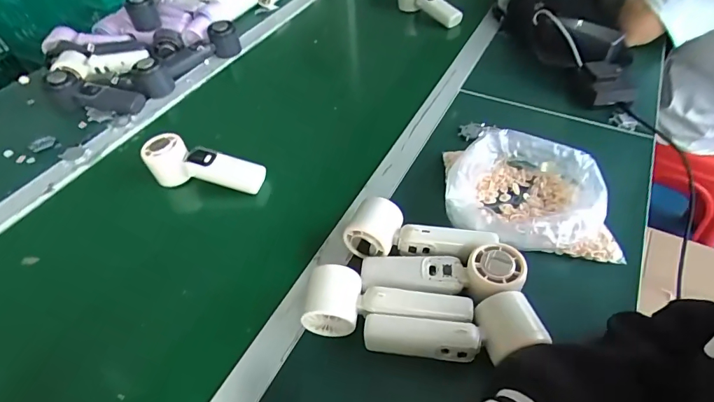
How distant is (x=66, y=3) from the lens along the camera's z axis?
3.194ft

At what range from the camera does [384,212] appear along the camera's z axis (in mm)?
494

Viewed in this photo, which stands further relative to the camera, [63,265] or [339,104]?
[339,104]

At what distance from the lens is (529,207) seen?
1.721 ft

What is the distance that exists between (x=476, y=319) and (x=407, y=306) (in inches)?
2.60

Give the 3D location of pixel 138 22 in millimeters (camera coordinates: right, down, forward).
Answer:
(-427, -348, 820)

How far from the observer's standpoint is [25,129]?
0.69 meters

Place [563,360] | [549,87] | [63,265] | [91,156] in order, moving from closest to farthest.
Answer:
[563,360] → [63,265] → [91,156] → [549,87]

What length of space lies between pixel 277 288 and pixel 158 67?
0.43 meters

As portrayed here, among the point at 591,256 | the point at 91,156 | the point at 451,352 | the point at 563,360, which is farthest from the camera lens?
the point at 91,156

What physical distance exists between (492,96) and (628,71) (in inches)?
8.96

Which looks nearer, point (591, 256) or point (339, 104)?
point (591, 256)

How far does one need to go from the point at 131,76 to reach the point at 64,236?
0.32 m

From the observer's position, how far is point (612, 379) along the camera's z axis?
0.996ft

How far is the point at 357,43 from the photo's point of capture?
3.768ft

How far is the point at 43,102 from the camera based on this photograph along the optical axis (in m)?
0.74

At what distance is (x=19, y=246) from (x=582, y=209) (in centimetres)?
67.1

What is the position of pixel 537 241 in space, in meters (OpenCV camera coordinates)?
(0.201, 0.046, 0.469)

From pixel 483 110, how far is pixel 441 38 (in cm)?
33.9

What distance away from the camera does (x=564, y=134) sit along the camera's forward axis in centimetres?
65.2

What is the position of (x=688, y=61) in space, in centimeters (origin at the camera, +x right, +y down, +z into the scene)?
(69.0, -28.9, 87.5)

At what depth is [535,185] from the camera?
552 millimetres
